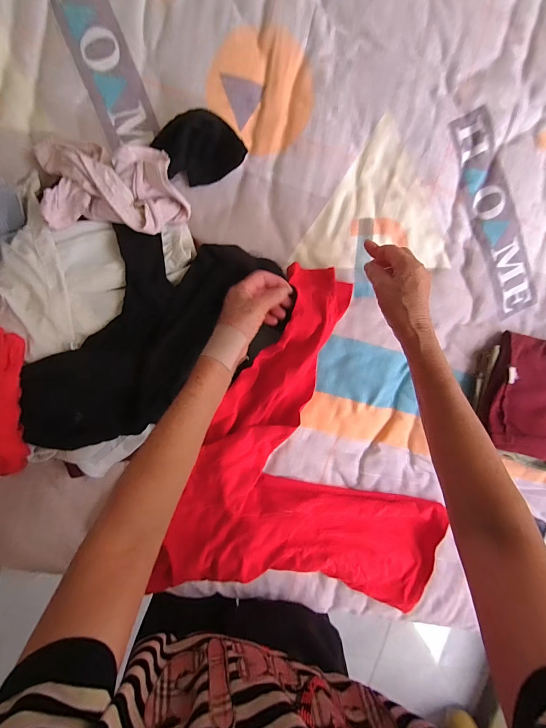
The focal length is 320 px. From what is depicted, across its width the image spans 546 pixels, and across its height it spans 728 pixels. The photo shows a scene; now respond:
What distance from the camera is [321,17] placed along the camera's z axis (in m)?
0.421

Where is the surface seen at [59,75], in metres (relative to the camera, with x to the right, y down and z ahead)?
(-0.274, -0.371, 0.406)

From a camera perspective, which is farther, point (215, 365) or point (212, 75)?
point (212, 75)

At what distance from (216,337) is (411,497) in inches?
16.81

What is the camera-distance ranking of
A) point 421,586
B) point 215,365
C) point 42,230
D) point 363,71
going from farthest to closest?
point 421,586, point 363,71, point 42,230, point 215,365

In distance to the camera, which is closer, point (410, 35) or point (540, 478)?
point (410, 35)

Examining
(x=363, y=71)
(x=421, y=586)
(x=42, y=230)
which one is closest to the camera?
(x=42, y=230)

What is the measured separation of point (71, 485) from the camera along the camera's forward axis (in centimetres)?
48.0

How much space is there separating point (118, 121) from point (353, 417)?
0.537 m

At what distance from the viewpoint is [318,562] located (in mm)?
508

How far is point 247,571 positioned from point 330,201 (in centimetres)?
56.6

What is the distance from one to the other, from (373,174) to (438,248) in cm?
15.0

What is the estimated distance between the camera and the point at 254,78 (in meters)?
0.426

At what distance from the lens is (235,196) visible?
44.8 centimetres

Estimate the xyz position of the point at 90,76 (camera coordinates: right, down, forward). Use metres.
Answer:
(-0.236, -0.371, 0.407)

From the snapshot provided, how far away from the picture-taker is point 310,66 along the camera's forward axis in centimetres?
42.8

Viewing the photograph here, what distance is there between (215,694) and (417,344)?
1.057ft

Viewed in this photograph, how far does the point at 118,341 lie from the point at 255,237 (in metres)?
0.238

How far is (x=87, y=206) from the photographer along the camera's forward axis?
0.389 metres

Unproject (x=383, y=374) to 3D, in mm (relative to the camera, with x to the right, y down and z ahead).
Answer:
(174, 16, 497)

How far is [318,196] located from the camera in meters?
0.456

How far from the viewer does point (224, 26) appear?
41.4cm
